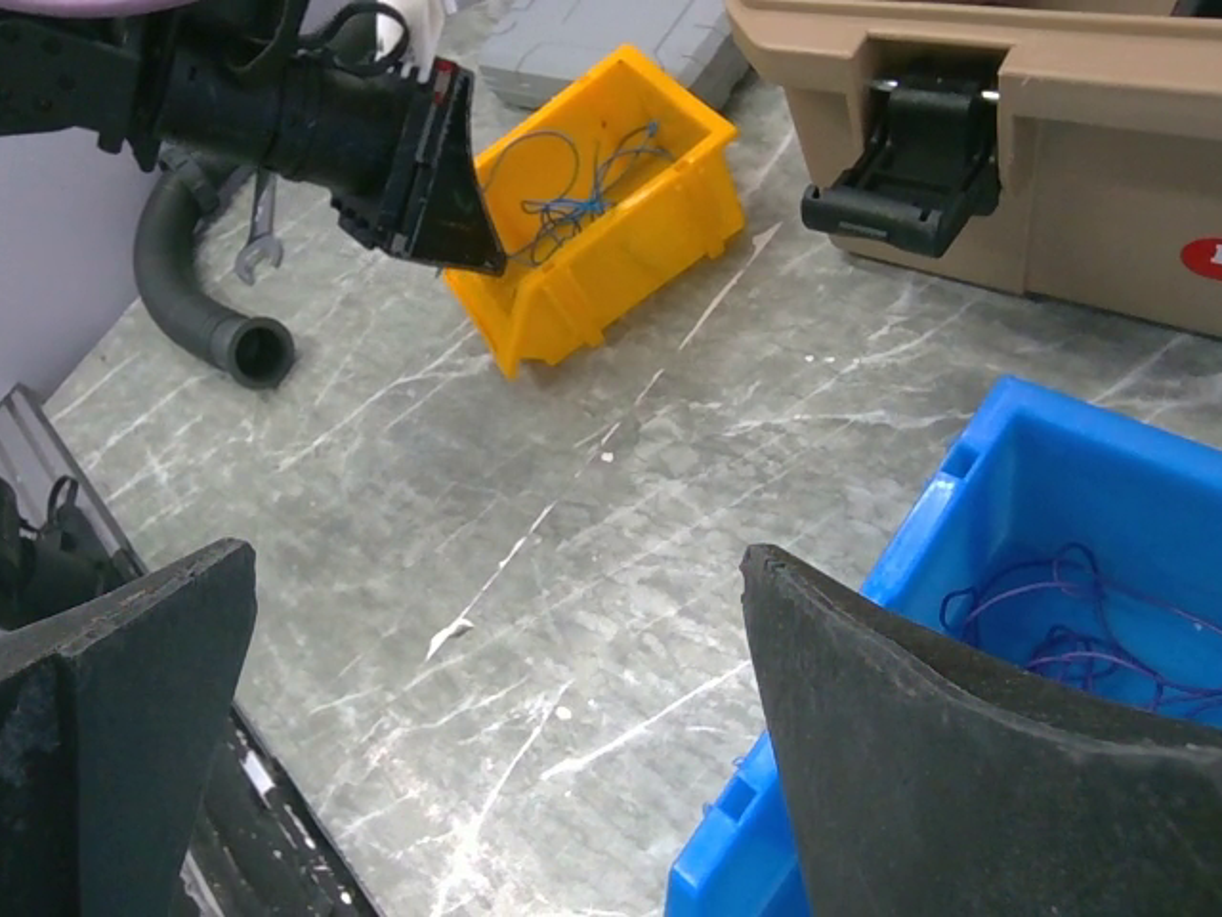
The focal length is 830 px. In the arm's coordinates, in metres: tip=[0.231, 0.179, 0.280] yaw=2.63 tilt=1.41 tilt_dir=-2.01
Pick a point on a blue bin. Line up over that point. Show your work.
Blue bin: at (1194, 524)
Spot straight below the gripper: (776, 779)
Error right in the image ≈ 0.158 m
Error up in the image ≈ 0.056 m
Image right, in the arm's axes = (cos(yaw), sin(yaw)) = (cos(2.63), sin(2.63)) = (-0.872, 0.490)
Image up, in the arm's axes = (-sin(yaw), cos(yaw)) = (-0.490, -0.872)
Move = error right * image right + error up * image up = 0.158 * (-0.872, 0.490) + 0.056 * (-0.490, -0.872) = (-0.165, 0.029) m
Target = tip + move = (0.231, 0.179) + (-0.165, 0.029) = (0.066, 0.208) m
Length of the move = sqrt((-0.165)^2 + 0.029^2) = 0.168 m
Lined up already (within 0.02 m)? 0.168 >= 0.02, so no
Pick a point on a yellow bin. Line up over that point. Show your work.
Yellow bin: at (543, 310)
Spot straight below the gripper: (776, 779)
Error right in the image ≈ -0.084 m
Error up in the image ≈ 0.248 m
Image right, in the arm's axes = (cos(yaw), sin(yaw)) = (cos(2.63), sin(2.63)) = (-0.872, 0.490)
Image up, in the arm's axes = (-sin(yaw), cos(yaw)) = (-0.490, -0.872)
Move = error right * image right + error up * image up = -0.084 * (-0.872, 0.490) + 0.248 * (-0.490, -0.872) = (-0.048, -0.257) m
Target = tip + move = (0.231, 0.179) + (-0.048, -0.257) = (0.183, -0.078) m
Length of the move = sqrt((-0.048)^2 + (-0.257)^2) = 0.261 m
Lined up already (within 0.02 m)? 0.261 >= 0.02, so no
